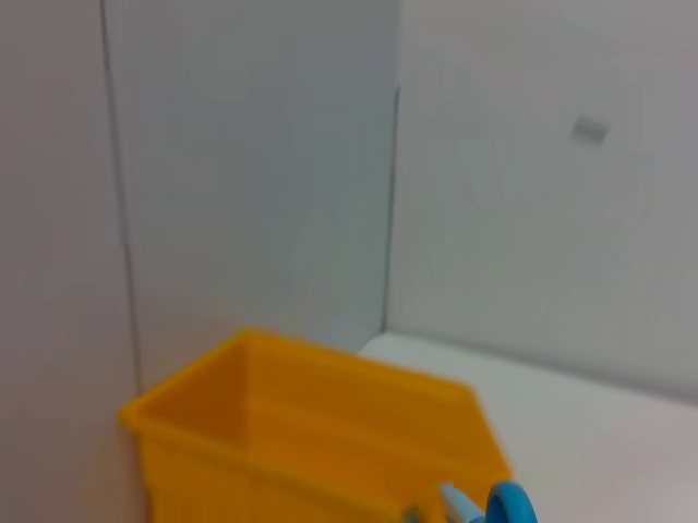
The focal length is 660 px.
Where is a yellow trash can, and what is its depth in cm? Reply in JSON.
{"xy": [305, 437], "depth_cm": 51.3}
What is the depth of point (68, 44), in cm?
33.0
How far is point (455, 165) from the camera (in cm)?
70.3
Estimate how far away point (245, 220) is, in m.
0.50
